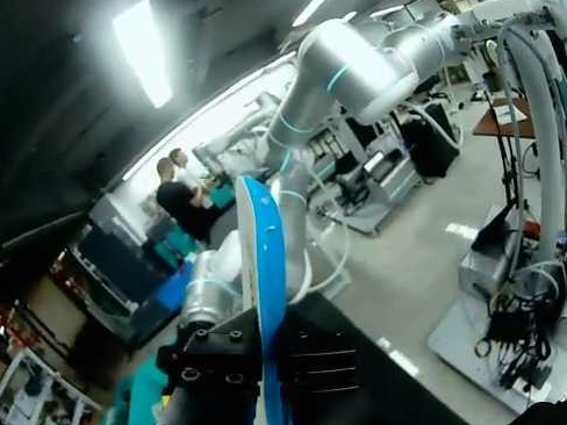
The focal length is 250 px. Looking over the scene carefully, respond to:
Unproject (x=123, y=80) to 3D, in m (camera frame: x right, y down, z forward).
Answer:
(-2.087, -1.802, 2.414)

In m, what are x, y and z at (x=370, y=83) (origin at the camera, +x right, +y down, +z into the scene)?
(0.127, -0.187, 0.305)

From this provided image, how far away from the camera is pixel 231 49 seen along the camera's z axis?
3.803m

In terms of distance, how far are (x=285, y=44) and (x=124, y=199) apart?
4.329 m

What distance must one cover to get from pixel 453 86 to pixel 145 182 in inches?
228.03

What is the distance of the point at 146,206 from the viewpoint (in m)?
4.129

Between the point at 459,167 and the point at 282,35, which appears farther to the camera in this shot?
the point at 282,35

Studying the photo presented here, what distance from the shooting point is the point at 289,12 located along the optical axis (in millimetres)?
3428

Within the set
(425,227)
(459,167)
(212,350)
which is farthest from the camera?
(459,167)

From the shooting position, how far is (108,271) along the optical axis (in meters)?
1.675

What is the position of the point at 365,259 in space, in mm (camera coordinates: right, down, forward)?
(623, 350, 1767)

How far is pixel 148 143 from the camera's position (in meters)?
3.951

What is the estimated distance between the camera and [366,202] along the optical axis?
2.215m

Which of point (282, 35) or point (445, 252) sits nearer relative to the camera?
point (445, 252)

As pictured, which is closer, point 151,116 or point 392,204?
point 392,204

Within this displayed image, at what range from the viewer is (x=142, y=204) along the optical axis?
13.467 ft

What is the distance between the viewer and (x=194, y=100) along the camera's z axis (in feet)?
13.135

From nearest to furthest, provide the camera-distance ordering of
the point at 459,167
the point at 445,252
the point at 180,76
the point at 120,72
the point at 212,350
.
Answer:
the point at 212,350
the point at 445,252
the point at 459,167
the point at 120,72
the point at 180,76

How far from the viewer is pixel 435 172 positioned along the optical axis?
6.176 feet

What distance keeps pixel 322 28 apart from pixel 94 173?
5102 millimetres

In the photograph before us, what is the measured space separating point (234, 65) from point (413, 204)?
13.104 ft

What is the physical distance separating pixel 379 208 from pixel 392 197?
16.7cm

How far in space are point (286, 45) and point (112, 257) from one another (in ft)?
15.037
